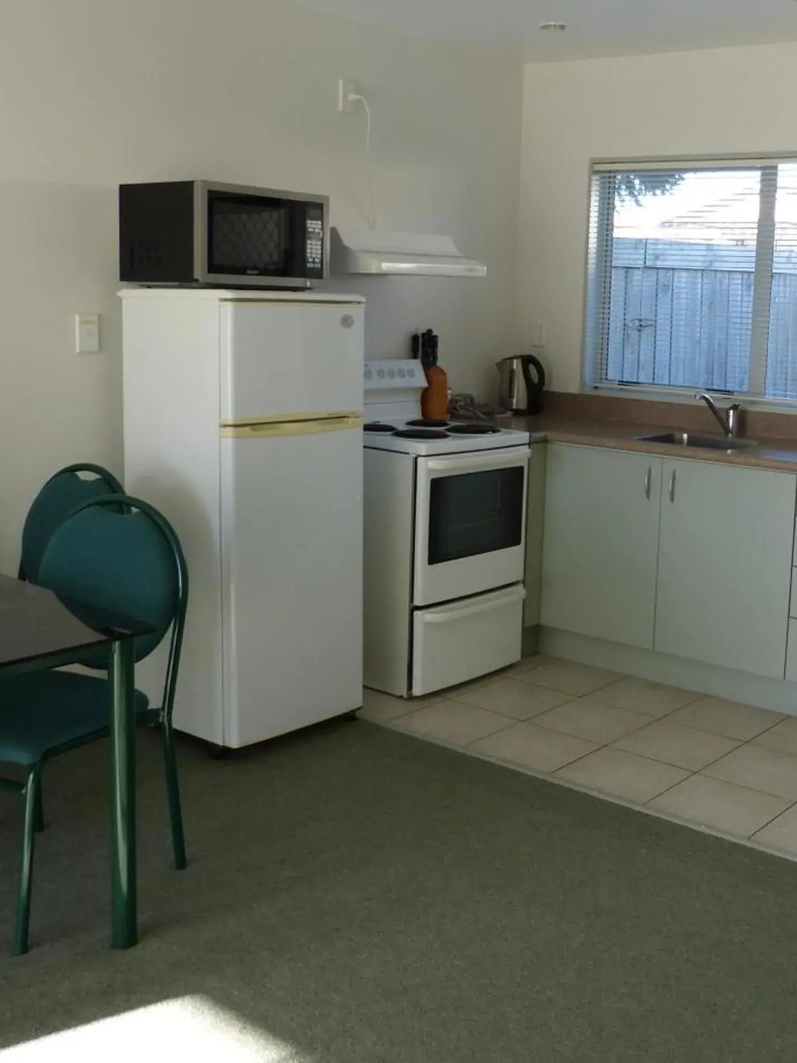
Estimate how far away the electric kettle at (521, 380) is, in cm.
510.5
